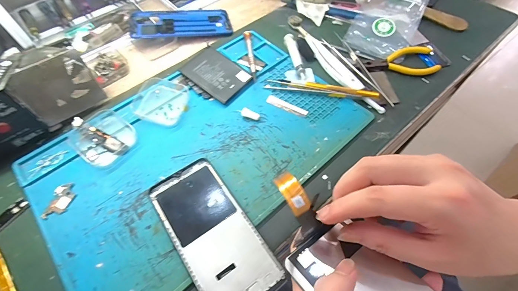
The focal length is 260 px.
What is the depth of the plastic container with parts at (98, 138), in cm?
31.9
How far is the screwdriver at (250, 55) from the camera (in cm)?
40.0
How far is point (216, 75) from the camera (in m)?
0.371
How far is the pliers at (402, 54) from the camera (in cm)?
38.9
